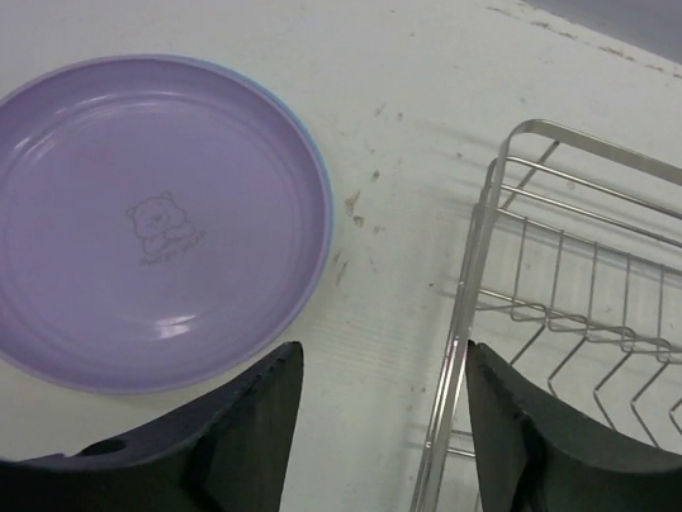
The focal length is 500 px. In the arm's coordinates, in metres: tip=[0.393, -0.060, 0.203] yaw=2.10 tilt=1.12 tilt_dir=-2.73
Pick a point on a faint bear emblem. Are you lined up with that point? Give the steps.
Faint bear emblem: at (161, 221)
Going straight down, the gripper lands at: (325, 403)
Offset right in the picture: about -0.105 m
Offset up in the picture: about 0.104 m
Picture right, in the arm's axes = (cos(yaw), sin(yaw)) = (cos(2.10), sin(2.10)) = (-0.505, 0.863)
Picture up, in the arm's axes = (-sin(yaw), cos(yaw)) = (-0.863, -0.505)
Move = offset right * picture right + offset up * picture up = -0.105 * (-0.505, 0.863) + 0.104 * (-0.863, -0.505) = (-0.037, -0.143) m
New position = tip + move = (0.393, -0.060) + (-0.037, -0.143) = (0.356, -0.203) m
Distance to move = sqrt((-0.037)^2 + (-0.143)^2) = 0.148 m
Lined up (within 0.02 m)? 0.148 >= 0.02, so no
